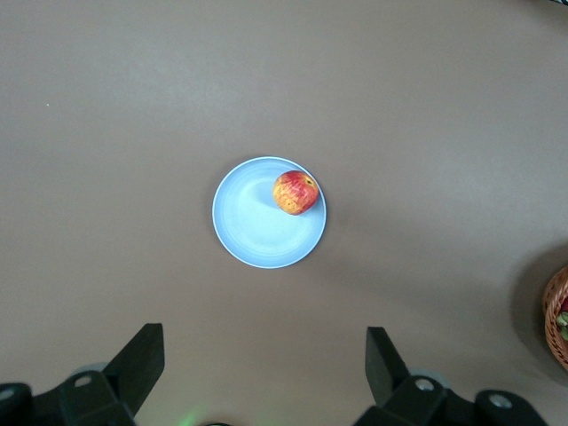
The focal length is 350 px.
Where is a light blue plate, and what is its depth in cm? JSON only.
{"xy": [264, 237], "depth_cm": 63.1}
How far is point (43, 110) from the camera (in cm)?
60.0
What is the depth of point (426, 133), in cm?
60.5
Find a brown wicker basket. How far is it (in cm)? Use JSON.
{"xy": [555, 295], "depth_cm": 59.8}
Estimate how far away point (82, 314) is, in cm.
67.3
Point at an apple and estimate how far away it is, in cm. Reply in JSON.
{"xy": [295, 190], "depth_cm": 54.5}
